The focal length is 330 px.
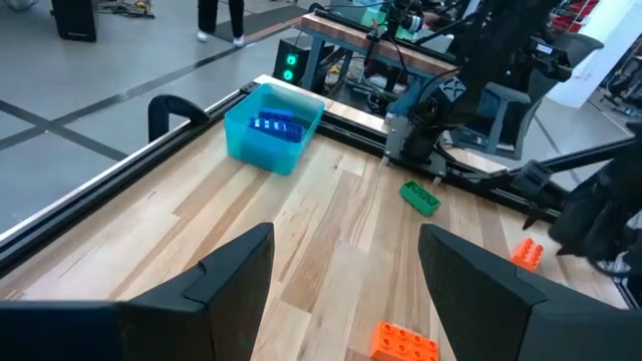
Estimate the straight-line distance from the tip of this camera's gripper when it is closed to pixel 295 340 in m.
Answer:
0.253

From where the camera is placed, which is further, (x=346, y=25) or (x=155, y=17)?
(x=155, y=17)

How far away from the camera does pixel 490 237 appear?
0.536 m

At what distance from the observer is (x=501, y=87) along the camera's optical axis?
1595 mm

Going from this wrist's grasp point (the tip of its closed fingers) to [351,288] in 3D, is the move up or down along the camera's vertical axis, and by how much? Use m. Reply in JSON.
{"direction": "down", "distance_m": 0.106}

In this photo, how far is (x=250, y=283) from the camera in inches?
3.13

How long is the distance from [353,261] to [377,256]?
38mm

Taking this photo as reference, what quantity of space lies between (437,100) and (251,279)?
0.555 metres

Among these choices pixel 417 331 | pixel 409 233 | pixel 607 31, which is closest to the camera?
pixel 417 331

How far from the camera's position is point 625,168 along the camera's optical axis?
35.8cm

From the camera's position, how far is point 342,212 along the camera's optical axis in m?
0.489

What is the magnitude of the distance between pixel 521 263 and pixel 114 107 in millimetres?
2358

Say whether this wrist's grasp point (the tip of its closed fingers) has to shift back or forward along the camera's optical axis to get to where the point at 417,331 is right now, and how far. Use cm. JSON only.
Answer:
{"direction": "forward", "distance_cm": 25.4}

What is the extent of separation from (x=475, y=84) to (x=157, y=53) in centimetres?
306.0

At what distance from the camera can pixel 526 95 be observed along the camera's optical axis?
156.8 cm

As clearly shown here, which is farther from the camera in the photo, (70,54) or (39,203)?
(70,54)

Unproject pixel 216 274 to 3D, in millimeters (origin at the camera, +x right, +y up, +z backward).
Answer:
(-23, -19, -69)

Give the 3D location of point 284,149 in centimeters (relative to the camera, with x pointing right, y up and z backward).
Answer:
(-5.8, 5.0, -49.0)

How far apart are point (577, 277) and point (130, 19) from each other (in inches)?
161.43

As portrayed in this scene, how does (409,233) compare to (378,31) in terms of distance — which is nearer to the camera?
(409,233)

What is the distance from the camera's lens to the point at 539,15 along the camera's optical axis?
1.443 ft

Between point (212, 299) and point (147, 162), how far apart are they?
1.473 ft

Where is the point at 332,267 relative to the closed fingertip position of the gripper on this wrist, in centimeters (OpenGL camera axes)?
(0.2, -8.5, -29.4)

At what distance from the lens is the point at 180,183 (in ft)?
1.469

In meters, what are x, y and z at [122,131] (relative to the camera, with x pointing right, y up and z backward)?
(-1.181, 0.304, -1.902)

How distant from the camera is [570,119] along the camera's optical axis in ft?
13.979

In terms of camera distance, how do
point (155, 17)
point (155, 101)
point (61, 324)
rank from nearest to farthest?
point (61, 324)
point (155, 101)
point (155, 17)
